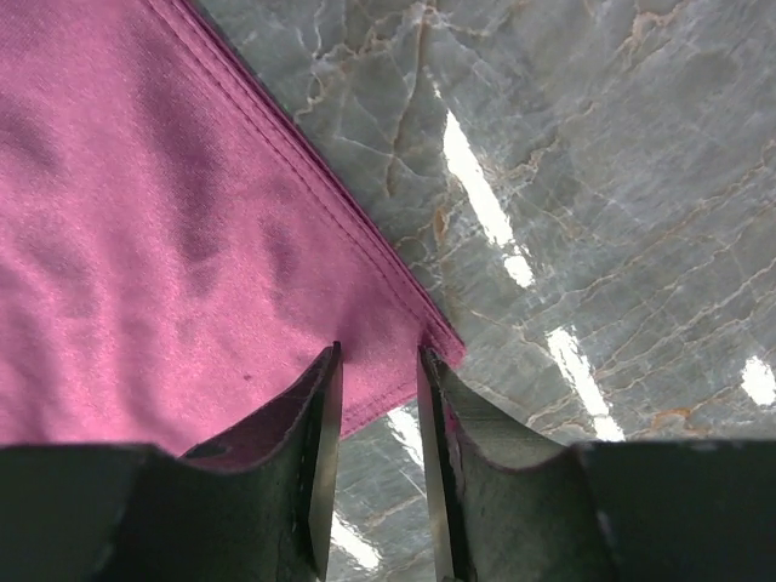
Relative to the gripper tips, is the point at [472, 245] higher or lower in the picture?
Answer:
higher
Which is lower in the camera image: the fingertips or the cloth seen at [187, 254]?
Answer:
the fingertips
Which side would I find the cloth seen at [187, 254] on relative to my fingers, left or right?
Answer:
left
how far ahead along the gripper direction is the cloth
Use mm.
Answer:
~18 mm
